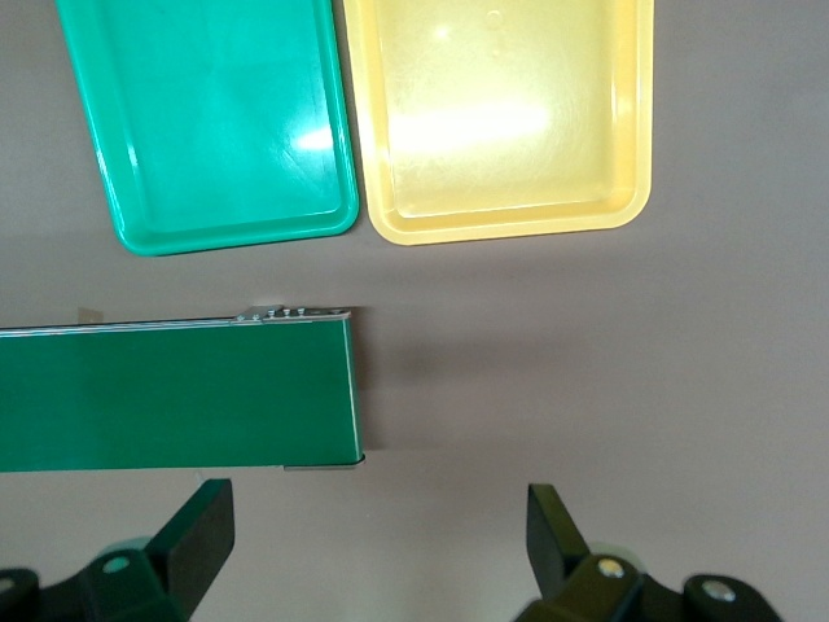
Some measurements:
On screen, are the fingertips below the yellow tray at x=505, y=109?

Yes.

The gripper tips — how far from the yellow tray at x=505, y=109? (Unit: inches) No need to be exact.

The gap is 16 inches.

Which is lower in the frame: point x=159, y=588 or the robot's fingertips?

In the frame, point x=159, y=588 appears lower than the robot's fingertips.

